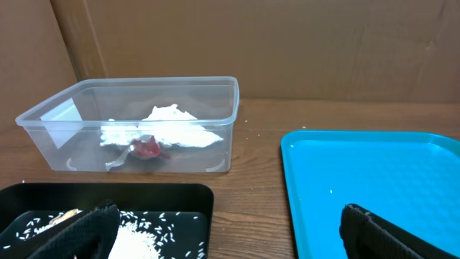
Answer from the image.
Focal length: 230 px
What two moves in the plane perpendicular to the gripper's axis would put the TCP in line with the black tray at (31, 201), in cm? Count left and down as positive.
[+26.0, +14.4]
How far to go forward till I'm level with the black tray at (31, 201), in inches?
6.2
